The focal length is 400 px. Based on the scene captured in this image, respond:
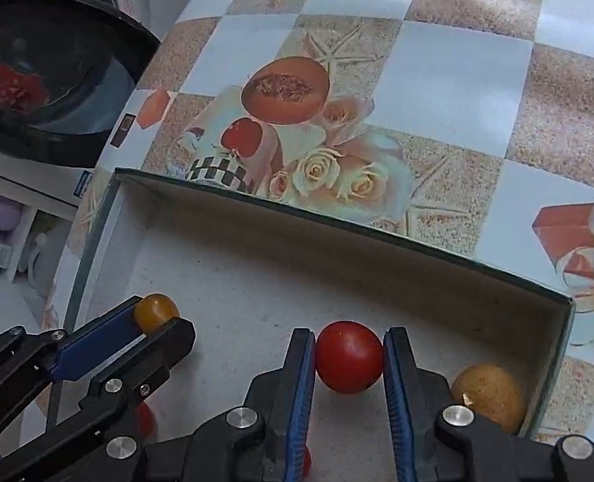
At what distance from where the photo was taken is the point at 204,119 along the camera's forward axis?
22.1cm

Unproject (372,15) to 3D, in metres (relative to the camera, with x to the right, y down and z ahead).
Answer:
(0.037, -0.121, 0.186)

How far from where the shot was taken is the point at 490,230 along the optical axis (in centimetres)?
13.6

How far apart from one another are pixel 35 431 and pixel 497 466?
13.15 inches

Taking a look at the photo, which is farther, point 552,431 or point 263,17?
point 263,17

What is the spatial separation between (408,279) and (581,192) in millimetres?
76

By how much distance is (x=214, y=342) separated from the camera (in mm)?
178

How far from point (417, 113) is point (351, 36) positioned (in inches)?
2.52

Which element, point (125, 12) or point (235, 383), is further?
point (125, 12)

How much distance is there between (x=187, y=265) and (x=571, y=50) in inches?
8.33

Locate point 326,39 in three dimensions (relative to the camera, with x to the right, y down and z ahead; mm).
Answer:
(14, -108, 195)

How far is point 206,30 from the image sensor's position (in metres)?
0.248

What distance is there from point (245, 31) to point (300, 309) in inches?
6.98

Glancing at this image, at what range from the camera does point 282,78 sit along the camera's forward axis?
7.94 inches

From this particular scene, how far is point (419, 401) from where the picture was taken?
0.272 feet

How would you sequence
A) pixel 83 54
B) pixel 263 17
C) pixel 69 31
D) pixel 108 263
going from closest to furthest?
pixel 108 263
pixel 263 17
pixel 69 31
pixel 83 54

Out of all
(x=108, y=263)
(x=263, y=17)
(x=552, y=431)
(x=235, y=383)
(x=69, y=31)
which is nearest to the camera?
(x=552, y=431)

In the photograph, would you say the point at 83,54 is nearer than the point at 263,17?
No

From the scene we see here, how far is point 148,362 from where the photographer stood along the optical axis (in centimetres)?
14.4

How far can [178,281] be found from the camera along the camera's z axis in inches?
7.74

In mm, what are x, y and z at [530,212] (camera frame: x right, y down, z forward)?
(87, -11, 130)

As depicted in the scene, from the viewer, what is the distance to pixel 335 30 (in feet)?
0.636

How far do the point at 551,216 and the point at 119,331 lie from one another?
19.1 centimetres
